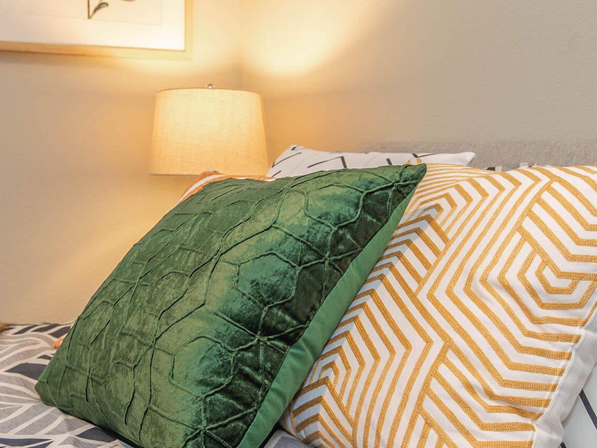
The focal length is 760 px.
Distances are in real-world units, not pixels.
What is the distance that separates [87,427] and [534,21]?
1200mm

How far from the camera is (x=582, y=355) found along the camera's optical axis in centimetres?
88

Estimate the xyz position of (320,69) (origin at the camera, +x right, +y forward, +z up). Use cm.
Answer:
(7, 231, 48)

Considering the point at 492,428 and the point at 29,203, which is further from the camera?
the point at 29,203

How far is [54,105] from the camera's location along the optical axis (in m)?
2.39

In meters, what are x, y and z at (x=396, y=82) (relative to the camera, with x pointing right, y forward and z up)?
(0.25, 2.00, 0.37)

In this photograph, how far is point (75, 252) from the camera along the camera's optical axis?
2.48 meters

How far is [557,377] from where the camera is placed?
34.1 inches

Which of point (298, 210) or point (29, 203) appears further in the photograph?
point (29, 203)

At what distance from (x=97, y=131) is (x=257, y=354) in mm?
1731

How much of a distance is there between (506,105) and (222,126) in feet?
2.82

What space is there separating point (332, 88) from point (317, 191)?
52.2 inches

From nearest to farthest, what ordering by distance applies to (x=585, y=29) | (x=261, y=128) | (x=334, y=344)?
(x=334, y=344), (x=585, y=29), (x=261, y=128)

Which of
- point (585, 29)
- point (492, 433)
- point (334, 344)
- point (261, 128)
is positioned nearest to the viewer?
point (492, 433)

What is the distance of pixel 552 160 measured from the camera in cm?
151

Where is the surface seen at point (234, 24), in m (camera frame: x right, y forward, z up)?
(-0.24, 2.72, 0.74)

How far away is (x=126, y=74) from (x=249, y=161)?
1.98 ft

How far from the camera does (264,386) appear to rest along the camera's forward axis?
3.11ft

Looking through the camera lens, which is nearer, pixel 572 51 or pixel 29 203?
pixel 572 51

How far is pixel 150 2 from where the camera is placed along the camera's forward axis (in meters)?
2.51

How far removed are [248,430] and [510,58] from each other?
1.09 meters

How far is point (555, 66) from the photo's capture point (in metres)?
1.58

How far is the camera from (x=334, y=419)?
99 centimetres
